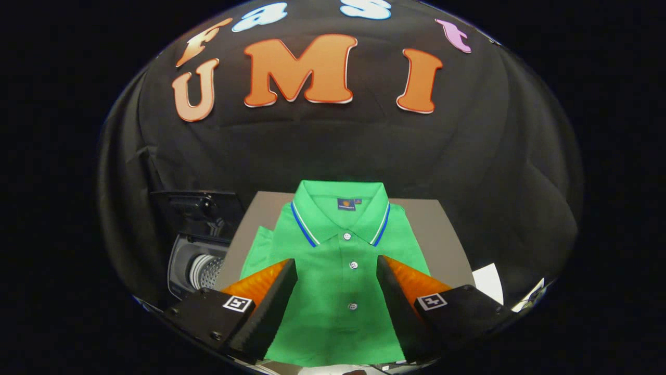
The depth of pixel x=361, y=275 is 7.6in.
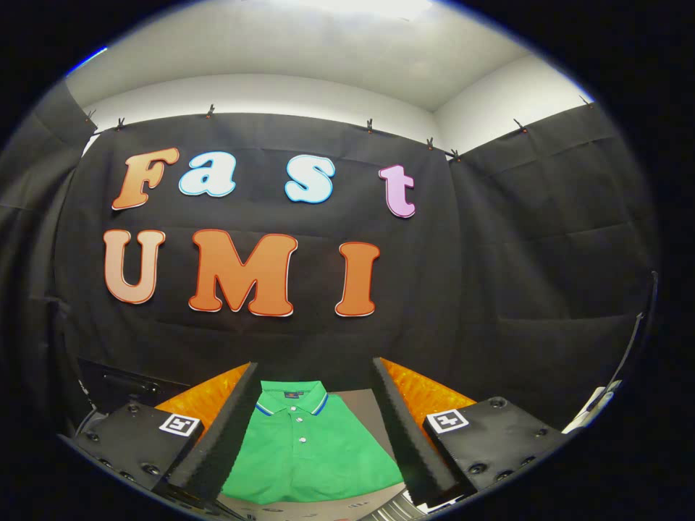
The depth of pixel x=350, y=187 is 40.8in.
